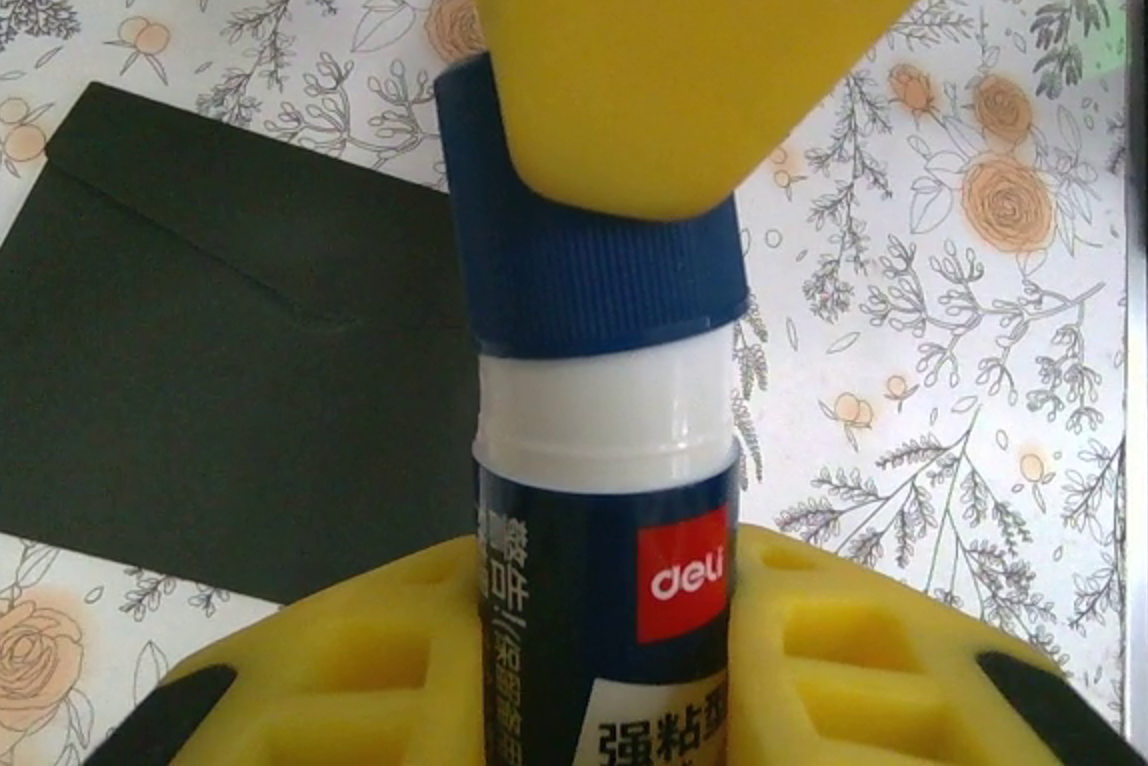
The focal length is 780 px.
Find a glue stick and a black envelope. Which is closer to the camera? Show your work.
Glue stick: pixel (603, 315), depth ≈ 6.1 cm
Black envelope: pixel (211, 355), depth ≈ 21.6 cm
Compare the depths: 6.1 < 21.6
Answer: glue stick
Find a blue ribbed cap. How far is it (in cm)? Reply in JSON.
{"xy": [567, 281], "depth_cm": 6.1}
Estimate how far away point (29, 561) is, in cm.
19.5
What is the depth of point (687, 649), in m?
0.066
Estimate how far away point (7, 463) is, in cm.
19.9
